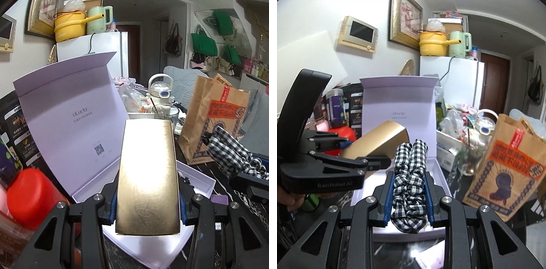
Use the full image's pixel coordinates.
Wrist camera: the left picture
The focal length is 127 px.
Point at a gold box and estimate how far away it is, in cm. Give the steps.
Position in the image: (148, 176)
Edges: (118, 177), (177, 177)
Size in the image = 177 − 118 = 59 px
True size ≈ 4.4 cm
Distance = focal length × true size / size in the image = 127 × 4.4 / 59 = 9.5 cm
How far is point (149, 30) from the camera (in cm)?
242.3
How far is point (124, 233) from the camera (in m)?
0.067
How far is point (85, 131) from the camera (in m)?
0.237
